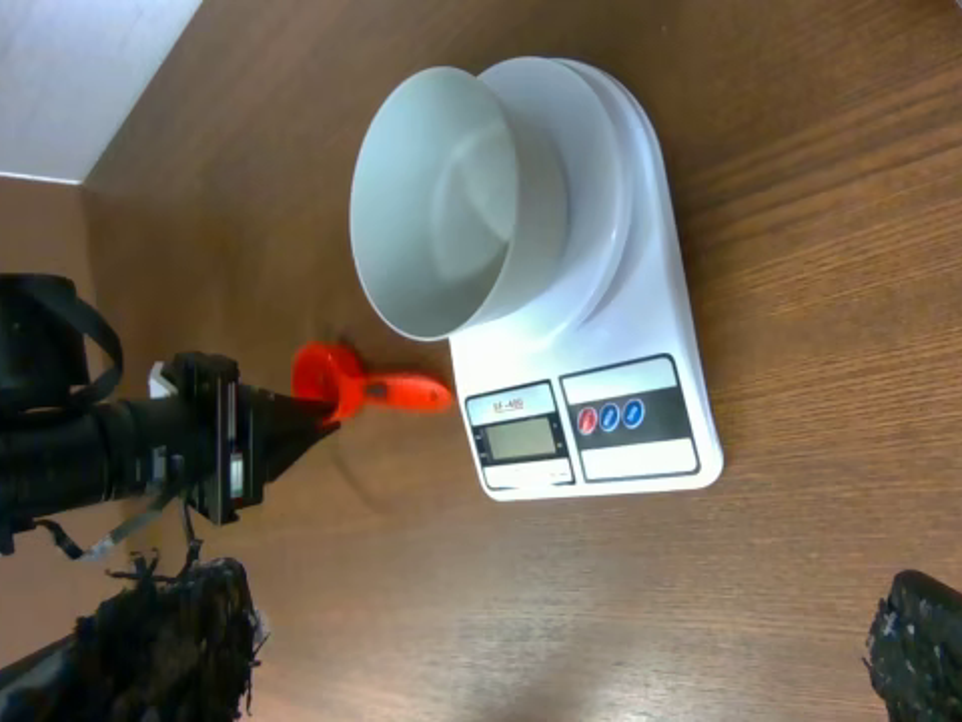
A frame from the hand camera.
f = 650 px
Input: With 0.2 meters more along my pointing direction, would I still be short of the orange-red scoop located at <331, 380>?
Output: yep
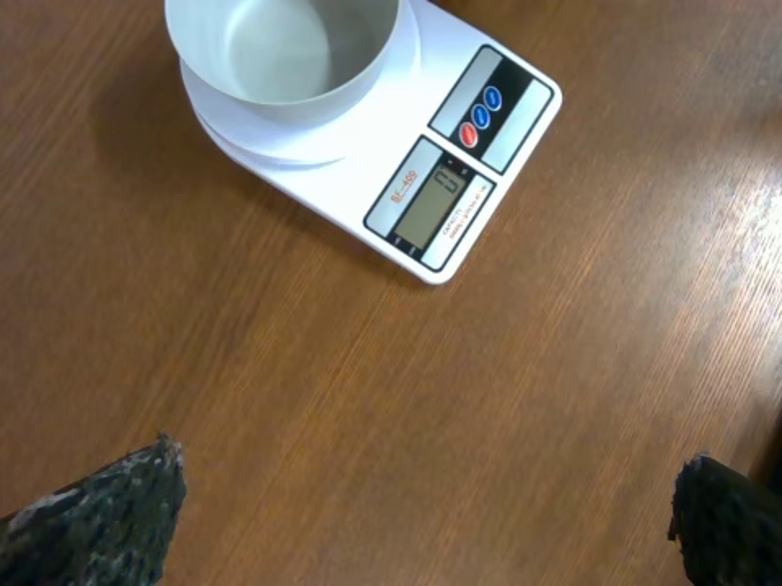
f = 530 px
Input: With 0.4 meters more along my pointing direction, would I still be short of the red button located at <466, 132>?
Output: nope
